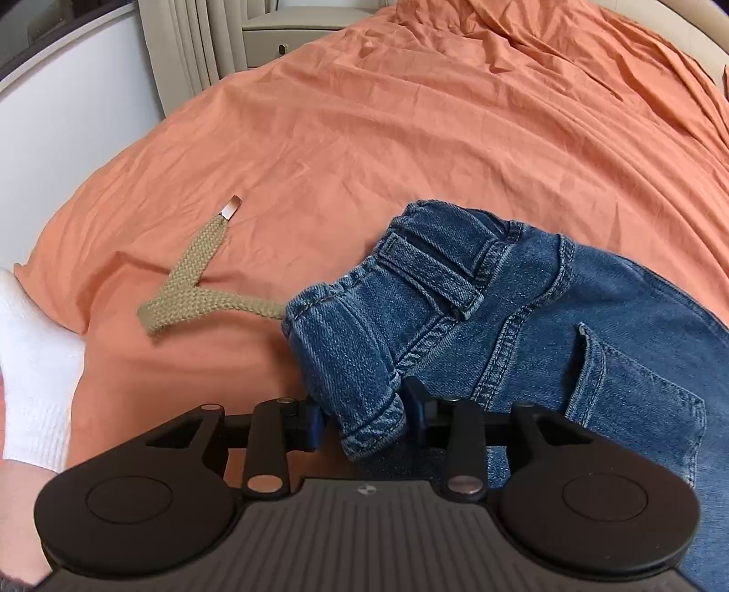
Q1. Between point <489, 529> and point <216, 338>, how much farther out is the latter? In centimetres, please. Round it. Tell me briefly.
A1. Around 11cm deeper.

Q2. how far away is point <620, 209> from point <549, 193>
In centimetres, please. Round it. Answer in a sentence.
A2. That's roughly 8cm.

Q3. Point <620, 209> or point <479, 244>, farther from camera? Answer in a sentence.
A3. The more distant is point <620, 209>.

Q4. Checking: how far is point <560, 431> from my camera right now? In centimetres, please. Round it. Answer in a sentence.
A4. It's 8cm away.

Q5. What's the z-distance of point <282, 391> from the camera? In centimetres, please. Round it. Tell me briefly.
A5. About 14cm from the camera.

Q6. How far off is point <549, 193> from whoever took this picture? In centimetres, please. Round it. Tell me briefly.
A6. About 22cm.

Q7. Point <560, 431> to point <479, 244>, how far? In centimetres, please. Round it. Answer in a sentence.
A7. My estimate is 10cm.

